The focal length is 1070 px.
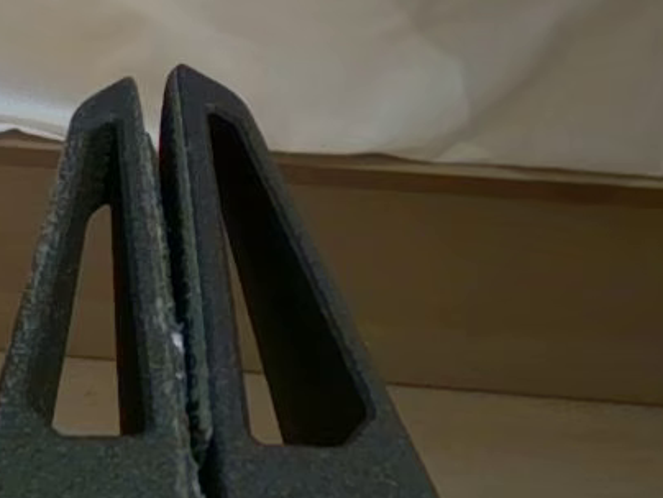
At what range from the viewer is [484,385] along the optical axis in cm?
100.0

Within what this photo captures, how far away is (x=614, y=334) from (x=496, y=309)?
98 mm

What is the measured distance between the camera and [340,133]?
70.3 cm

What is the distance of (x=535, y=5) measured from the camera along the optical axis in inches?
26.28

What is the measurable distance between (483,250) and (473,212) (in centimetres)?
4.6

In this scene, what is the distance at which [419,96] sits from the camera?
69.5 centimetres

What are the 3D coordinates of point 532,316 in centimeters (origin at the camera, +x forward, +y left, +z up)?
(93.4, -15.3, -5.2)

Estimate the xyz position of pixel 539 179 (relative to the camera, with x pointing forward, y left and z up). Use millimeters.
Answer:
(734, -126, 46)

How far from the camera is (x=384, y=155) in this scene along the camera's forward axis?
72.0 cm

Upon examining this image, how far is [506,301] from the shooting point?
36.21 inches

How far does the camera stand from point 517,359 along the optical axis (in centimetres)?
97.3

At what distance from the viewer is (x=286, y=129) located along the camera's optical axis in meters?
0.695

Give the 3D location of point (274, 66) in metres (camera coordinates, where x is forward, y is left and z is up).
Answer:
(0.678, 0.036, 0.114)

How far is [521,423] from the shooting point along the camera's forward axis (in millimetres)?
989
